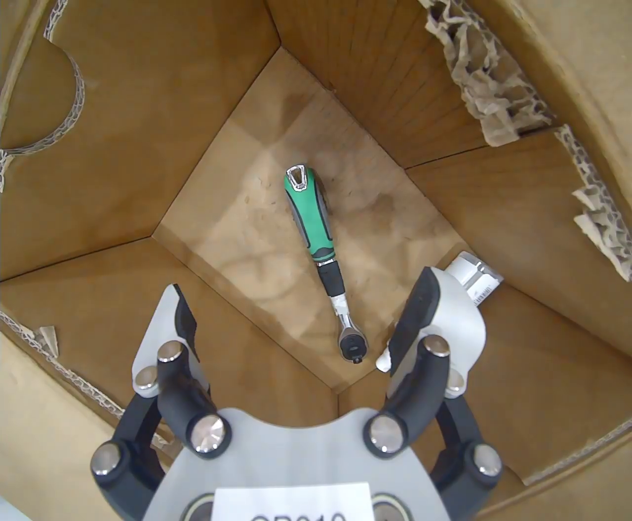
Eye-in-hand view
distance the spot at [369, 175] and the spot at [369, 421]
In millimeters, please.
Answer: 198
What's nearer the camera in this picture, the spot at [369, 175] or the spot at [149, 64]?
Answer: spot at [149, 64]
What's the spatial distance between the spot at [149, 64] and the spot at [89, 237]? In millimeters, please.
Answer: 134
Say the depth of the spot at [476, 243]. In millimeters, please.
Answer: 204
The spot at [369, 421] is how far from the camera? In millimeters, please.
Answer: 60
Compute the depth of the spot at [89, 237] in camera coordinates. In millimeters, please.
Answer: 174
I'd like the distance from the camera to the spot at [102, 55]. In millimeters, please.
Answer: 93
